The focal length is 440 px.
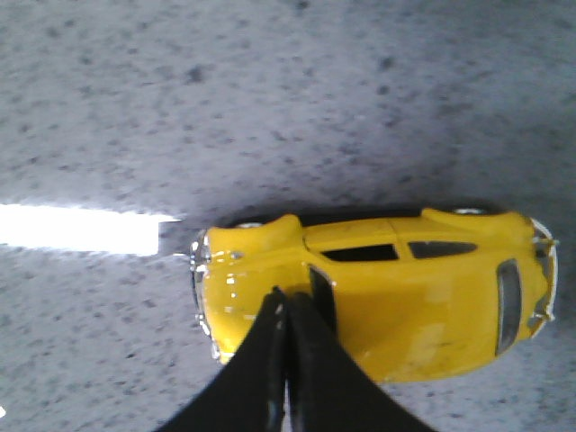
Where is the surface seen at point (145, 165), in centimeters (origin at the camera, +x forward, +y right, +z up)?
(14.2, -4.7, 1.3)

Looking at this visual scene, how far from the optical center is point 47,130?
14.1 centimetres

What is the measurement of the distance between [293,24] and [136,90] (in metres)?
0.05

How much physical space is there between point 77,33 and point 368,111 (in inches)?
3.62

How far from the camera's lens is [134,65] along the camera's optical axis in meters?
0.14

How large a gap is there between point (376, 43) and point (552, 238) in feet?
0.26

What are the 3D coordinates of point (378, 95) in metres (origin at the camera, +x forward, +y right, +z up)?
(0.138, 0.027, 0.034)

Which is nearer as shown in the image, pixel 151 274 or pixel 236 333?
pixel 236 333

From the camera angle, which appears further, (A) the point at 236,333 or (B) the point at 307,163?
(B) the point at 307,163

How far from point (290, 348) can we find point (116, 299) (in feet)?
0.27

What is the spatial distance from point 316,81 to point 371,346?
0.08 meters

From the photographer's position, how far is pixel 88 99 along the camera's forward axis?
0.14m

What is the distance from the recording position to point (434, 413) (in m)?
0.16

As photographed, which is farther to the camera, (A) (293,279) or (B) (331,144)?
(B) (331,144)

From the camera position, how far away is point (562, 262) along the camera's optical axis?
0.15 m

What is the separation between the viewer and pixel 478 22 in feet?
0.44

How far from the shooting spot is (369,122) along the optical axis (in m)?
0.14

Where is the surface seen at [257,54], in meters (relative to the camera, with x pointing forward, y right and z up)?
(0.136, -0.010, 0.047)

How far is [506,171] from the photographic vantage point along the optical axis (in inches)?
5.57

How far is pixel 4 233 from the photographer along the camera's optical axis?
0.15m

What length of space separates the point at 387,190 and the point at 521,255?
0.04 m
